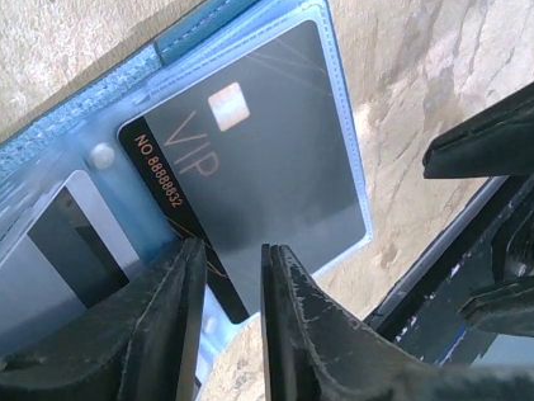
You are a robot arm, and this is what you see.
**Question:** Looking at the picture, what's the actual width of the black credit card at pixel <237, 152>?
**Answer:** 0.053 meters

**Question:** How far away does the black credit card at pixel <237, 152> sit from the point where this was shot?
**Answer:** 0.138 meters

